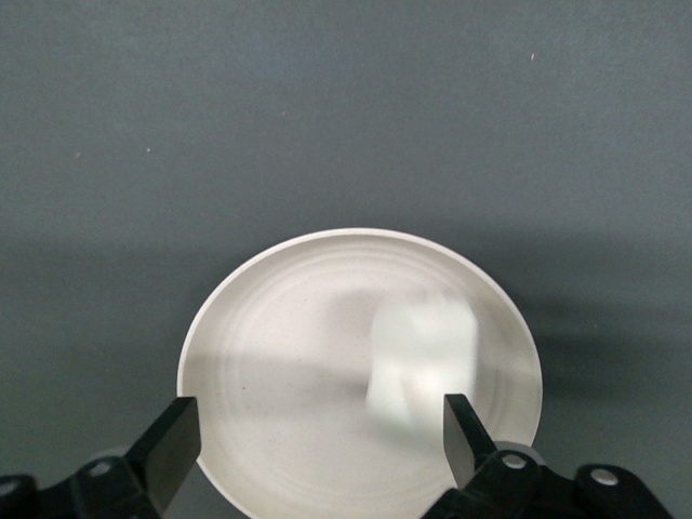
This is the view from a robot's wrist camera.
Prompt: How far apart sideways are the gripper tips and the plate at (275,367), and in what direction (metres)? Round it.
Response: Maybe 0.03 m left.

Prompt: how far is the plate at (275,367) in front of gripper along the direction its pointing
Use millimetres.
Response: It's 84 mm.

